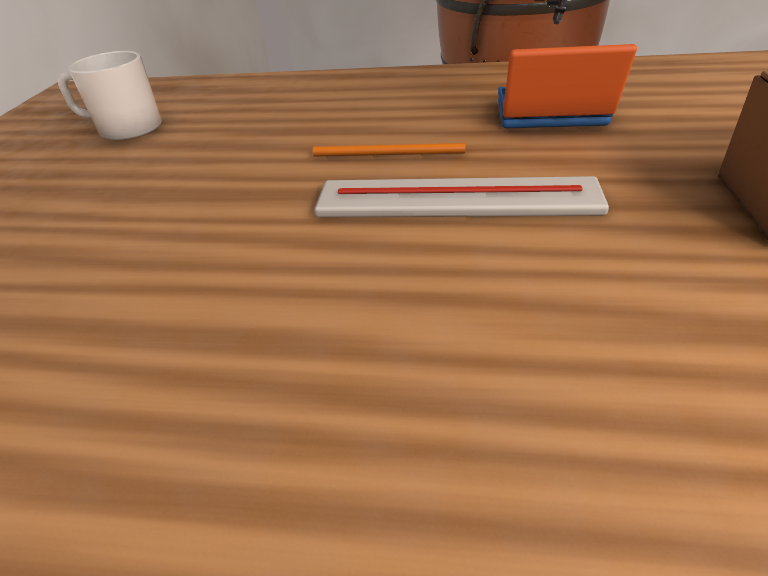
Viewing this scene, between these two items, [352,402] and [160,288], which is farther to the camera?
[160,288]

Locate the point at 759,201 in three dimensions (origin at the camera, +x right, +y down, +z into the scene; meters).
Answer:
(0.325, -0.075, 0.452)

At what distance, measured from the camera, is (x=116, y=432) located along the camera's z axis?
1.114ft

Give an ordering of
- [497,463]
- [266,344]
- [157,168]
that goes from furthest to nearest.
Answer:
[157,168]
[266,344]
[497,463]

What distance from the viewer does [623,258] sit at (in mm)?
438

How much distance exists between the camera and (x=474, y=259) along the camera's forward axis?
0.452 m

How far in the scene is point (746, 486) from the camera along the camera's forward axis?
0.921ft

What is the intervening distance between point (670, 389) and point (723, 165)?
11.80 inches

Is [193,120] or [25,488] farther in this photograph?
[193,120]

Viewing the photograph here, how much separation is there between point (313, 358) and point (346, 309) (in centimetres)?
5.5

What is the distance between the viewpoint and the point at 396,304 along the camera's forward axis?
415mm

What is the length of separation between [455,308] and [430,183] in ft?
0.587

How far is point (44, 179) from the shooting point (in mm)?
640

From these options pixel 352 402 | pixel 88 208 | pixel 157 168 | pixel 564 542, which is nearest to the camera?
pixel 564 542

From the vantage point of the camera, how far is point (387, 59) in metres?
3.022

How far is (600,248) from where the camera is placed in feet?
1.478

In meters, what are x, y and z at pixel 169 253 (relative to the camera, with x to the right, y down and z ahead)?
(-0.203, -0.033, 0.495)

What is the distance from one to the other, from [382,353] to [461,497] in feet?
0.391

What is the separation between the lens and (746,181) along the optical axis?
473 mm

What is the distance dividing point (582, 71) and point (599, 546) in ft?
1.596

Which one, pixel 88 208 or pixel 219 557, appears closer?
pixel 219 557

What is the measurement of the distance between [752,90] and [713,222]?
0.122 m

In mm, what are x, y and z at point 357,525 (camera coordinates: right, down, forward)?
(-14, 128, 280)
